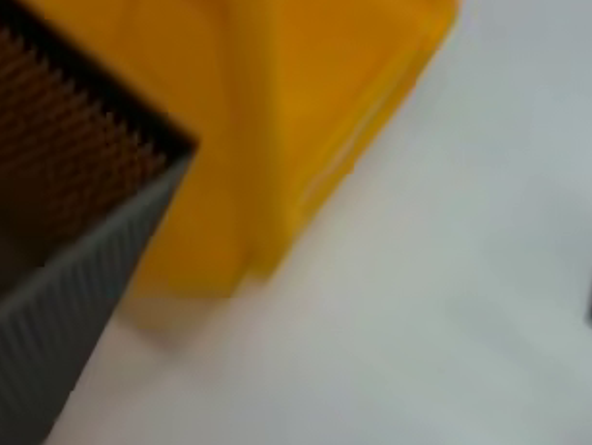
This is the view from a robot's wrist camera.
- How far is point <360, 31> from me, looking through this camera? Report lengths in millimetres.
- 386 millimetres
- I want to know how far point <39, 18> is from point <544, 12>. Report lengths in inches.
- 14.6 inches
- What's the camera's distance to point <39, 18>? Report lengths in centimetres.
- 22.7 centimetres
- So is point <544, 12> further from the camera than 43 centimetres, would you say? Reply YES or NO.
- YES
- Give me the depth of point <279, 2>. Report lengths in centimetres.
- 39.4 centimetres
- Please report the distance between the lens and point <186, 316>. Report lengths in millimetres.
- 342 millimetres
